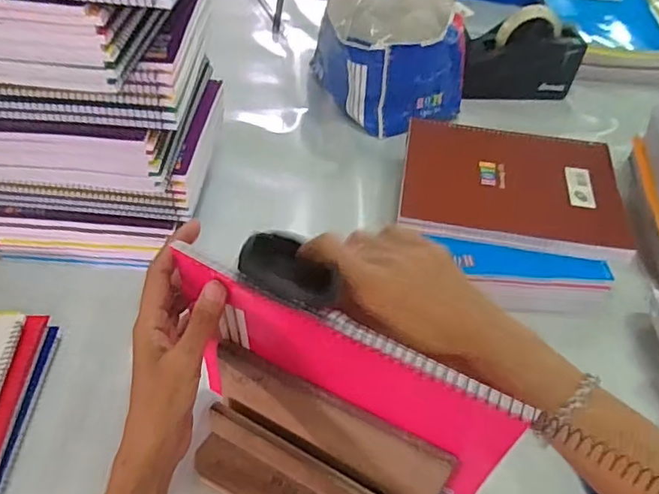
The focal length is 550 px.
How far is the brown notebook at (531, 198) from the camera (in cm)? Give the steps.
Opposite edges: (401, 177), (624, 207)
Physical size ~ 26.8 cm
Size in the image = sqrt((624 - 401)**2 + (207 - 177)**2) = 225 px
Depth = focal length * physical size / size in the image = 550 * 26.8 / 225 = 65.5 cm
